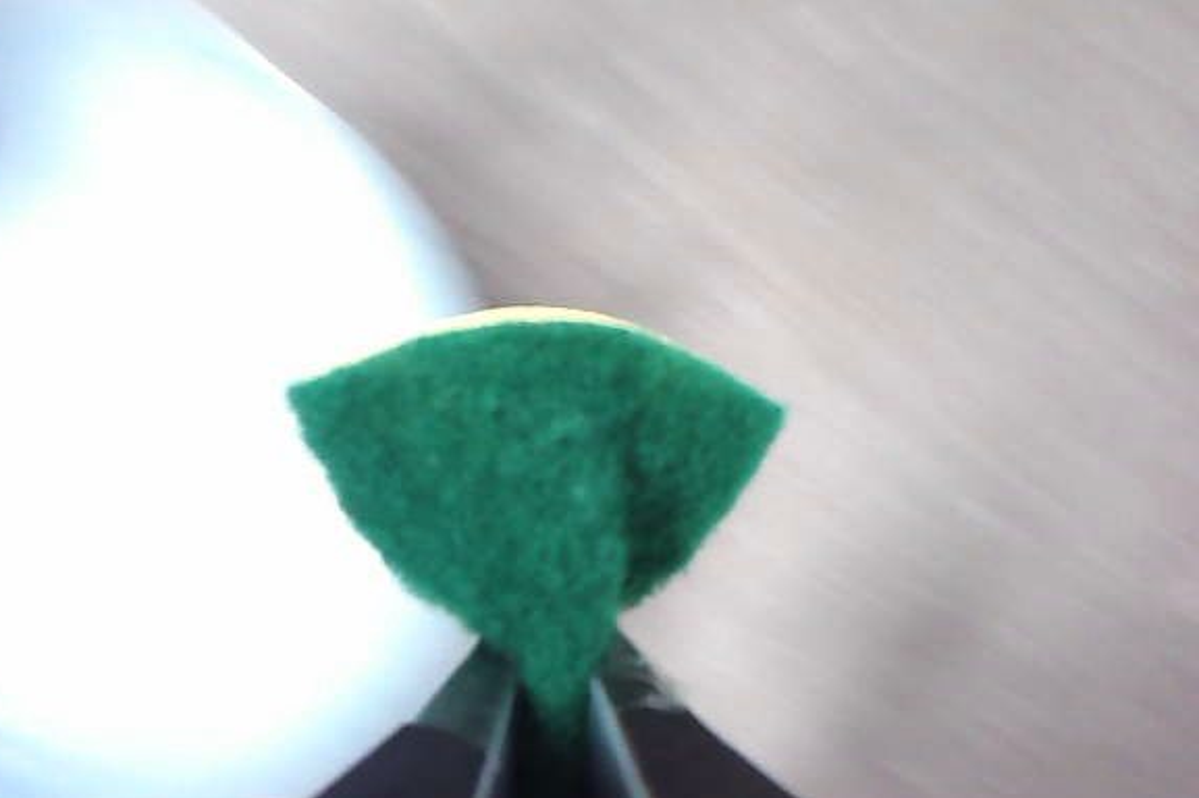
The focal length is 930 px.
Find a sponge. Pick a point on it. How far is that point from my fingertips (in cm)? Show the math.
Where the fingertips would meet: pixel (558, 683), depth ≈ 12.3 cm
Sponge: pixel (537, 462), depth ≈ 12.1 cm
Forward = object depth - fingertip depth = 12.1 - 12.3 = -0.2 cm
Right of the fingertips ≈ -0.3 cm
Down from the fingertips ≈ -2.9 cm
Total distance = √(forward² + right² + down²) = √((-0.2)² + (-0.3)² + (-2.9)²) = 2.9 cm
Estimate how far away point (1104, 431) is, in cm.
34.4
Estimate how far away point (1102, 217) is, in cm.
38.4
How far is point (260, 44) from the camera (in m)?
0.442
